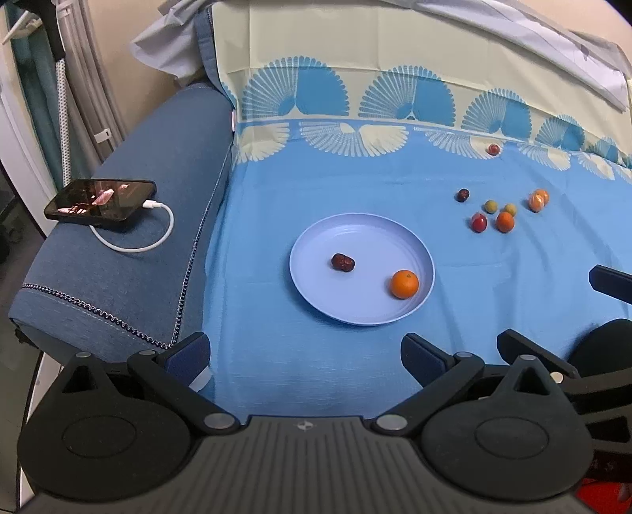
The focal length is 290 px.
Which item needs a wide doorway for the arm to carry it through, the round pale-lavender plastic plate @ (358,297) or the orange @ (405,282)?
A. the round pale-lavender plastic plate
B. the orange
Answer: A.
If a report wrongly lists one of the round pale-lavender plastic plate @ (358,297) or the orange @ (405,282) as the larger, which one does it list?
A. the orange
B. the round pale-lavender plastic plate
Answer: A.
